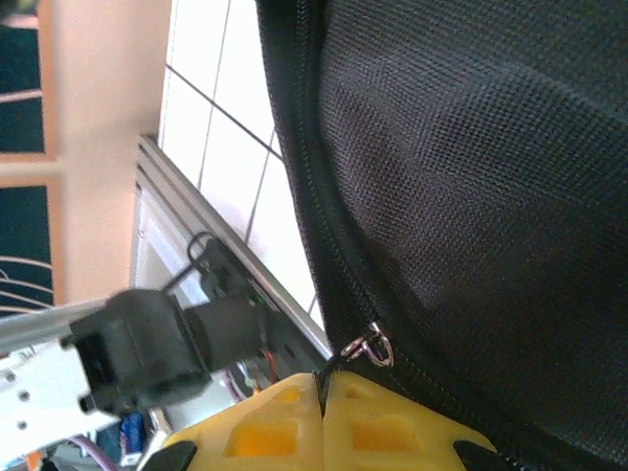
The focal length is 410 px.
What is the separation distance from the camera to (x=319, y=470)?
0.185ft

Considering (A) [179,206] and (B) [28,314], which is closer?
(A) [179,206]

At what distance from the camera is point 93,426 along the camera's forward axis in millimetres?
280

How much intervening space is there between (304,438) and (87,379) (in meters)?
0.271

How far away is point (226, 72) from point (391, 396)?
360mm

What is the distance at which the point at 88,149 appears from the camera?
20.35 inches

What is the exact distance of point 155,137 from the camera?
54.9 cm

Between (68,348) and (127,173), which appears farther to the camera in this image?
(127,173)

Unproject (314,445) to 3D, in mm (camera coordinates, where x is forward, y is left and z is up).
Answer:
(61, 0, -32)

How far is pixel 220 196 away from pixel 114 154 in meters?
0.219

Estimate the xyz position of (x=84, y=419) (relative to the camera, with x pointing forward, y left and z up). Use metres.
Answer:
(0.271, 0.153, -0.123)

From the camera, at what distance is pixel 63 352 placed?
0.280 m

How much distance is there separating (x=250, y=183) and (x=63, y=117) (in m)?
0.272

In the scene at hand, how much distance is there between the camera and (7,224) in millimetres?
506

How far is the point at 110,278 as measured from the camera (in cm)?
65.1

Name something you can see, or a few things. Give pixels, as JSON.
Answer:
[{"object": "zipper", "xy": [330, 241]}]

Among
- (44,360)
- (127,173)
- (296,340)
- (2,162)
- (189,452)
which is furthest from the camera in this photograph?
(127,173)

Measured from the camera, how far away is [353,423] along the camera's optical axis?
0.223ft
